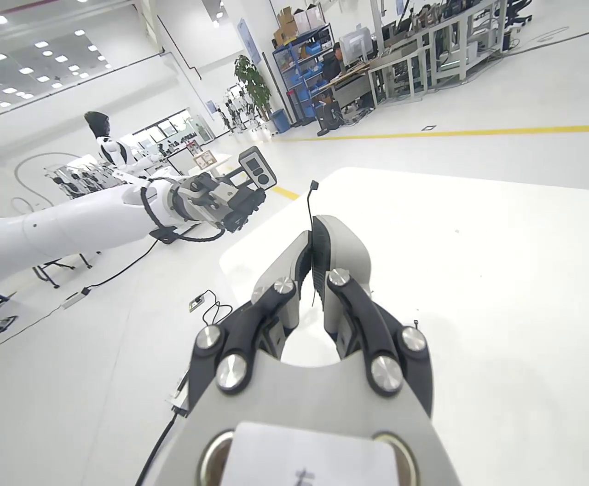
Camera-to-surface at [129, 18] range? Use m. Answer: 4.84
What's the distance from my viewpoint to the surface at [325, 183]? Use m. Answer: 0.78
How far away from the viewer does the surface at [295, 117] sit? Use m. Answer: 4.68
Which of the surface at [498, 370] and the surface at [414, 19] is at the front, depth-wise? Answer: surface at [498, 370]
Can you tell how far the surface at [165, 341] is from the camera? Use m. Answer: 1.43
